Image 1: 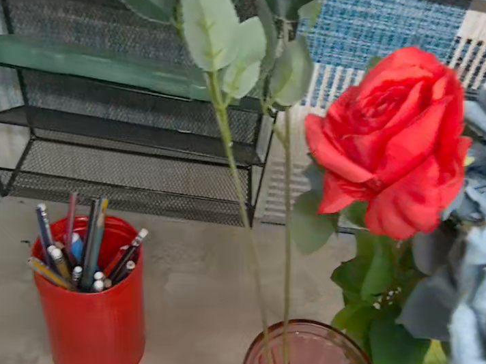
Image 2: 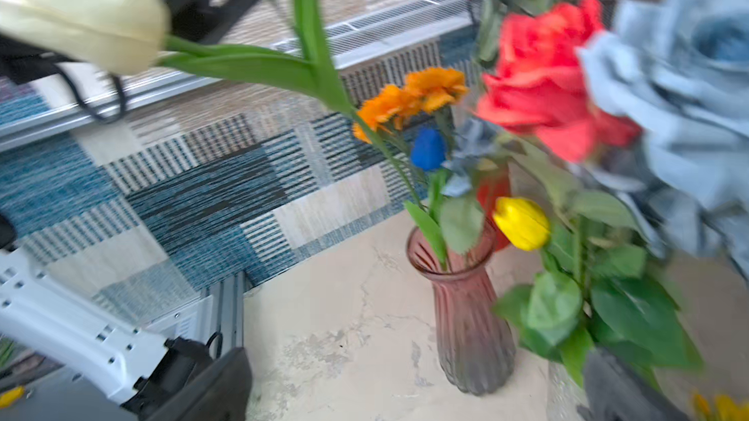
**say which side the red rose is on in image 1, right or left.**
right

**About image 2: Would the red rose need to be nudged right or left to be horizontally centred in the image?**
left

